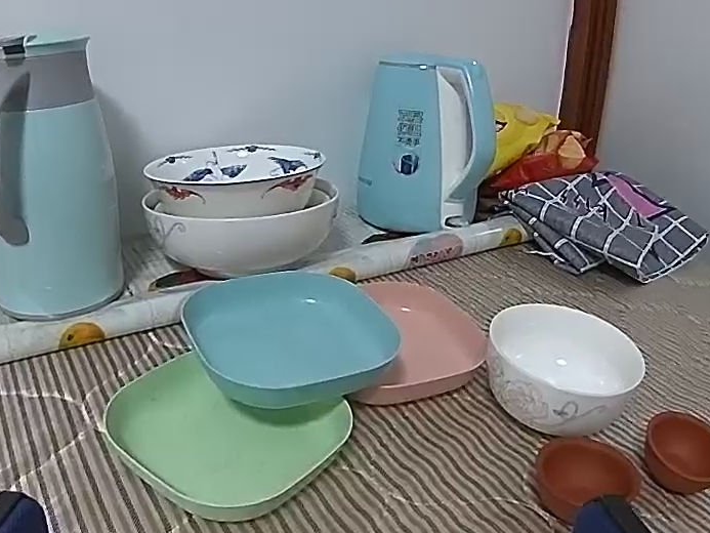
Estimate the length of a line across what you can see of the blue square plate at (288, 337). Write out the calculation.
Physical size: about 14.2 cm
Opposite edges: (198, 355), (395, 326)
Size in pixels = sqrt((395 - 198)^2 + (355 - 326)^2) = 199 px
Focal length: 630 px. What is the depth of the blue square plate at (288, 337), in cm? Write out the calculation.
Depth = focal length * physical size / size in pixels = 630 * 14.2 / 199 = 45.0 cm
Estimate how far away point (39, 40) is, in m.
0.439
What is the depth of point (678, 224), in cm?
75.5
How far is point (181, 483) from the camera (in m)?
0.376
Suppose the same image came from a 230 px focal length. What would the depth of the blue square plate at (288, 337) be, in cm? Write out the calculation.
Depth = focal length * physical size / size in pixels = 230 * 14.2 / 199 = 16.4 cm
